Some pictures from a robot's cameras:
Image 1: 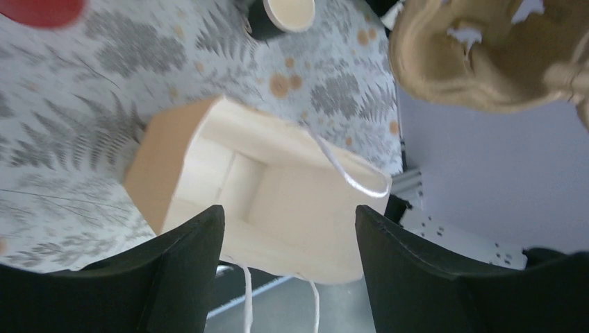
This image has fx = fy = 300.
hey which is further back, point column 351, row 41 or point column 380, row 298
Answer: point column 351, row 41
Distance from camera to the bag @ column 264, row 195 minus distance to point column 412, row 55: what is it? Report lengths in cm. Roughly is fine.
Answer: 34 cm
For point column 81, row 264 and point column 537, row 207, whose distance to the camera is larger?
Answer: point column 537, row 207
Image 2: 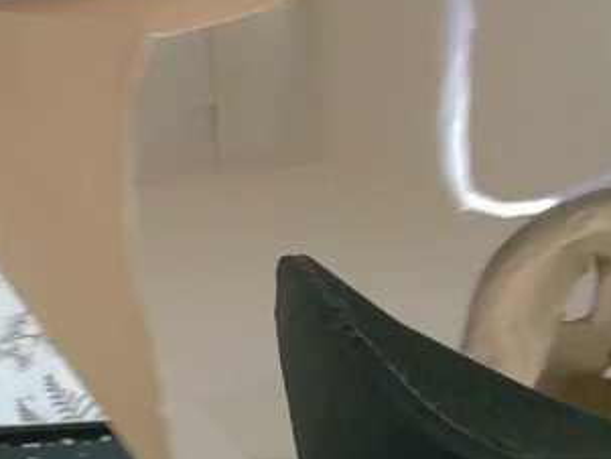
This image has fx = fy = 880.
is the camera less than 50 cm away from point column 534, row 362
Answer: yes
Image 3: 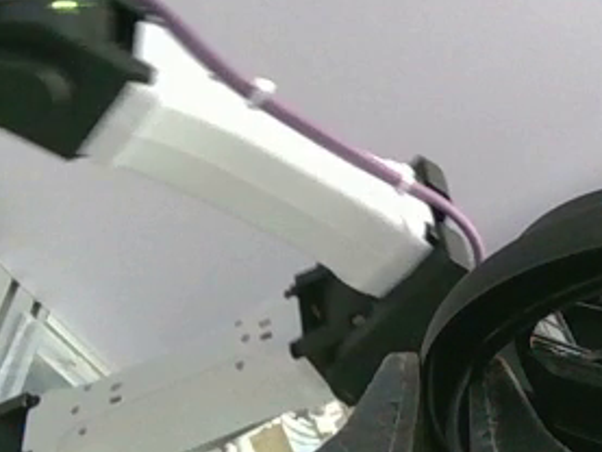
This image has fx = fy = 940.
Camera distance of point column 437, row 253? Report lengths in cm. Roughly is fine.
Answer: 50 cm
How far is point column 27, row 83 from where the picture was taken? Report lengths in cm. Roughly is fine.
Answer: 41 cm
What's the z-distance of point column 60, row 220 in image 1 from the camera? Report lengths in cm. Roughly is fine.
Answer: 38 cm
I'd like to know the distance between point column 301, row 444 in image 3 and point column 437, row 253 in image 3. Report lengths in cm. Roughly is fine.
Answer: 73 cm
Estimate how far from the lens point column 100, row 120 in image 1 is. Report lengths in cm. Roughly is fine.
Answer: 40 cm
